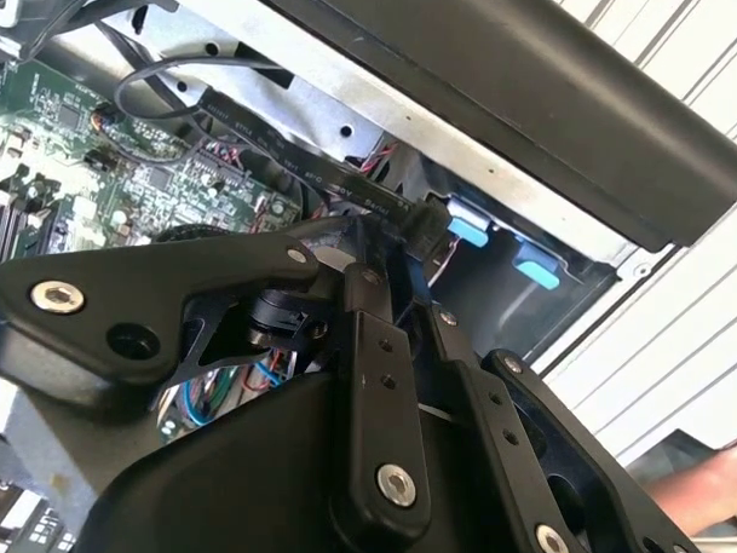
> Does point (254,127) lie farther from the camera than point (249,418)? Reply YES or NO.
YES
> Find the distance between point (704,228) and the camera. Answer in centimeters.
14.1
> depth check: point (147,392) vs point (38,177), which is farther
point (38,177)
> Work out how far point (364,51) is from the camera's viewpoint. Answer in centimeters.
12.1
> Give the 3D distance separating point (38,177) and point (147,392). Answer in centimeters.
30.1
